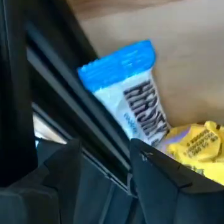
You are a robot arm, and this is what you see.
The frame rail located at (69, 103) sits 4.7 inches from the camera.
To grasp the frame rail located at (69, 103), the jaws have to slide left.
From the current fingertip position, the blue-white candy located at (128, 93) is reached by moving 0.4 inches right, 1.2 inches up and 0.1 inches forward.
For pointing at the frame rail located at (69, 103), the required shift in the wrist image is up.
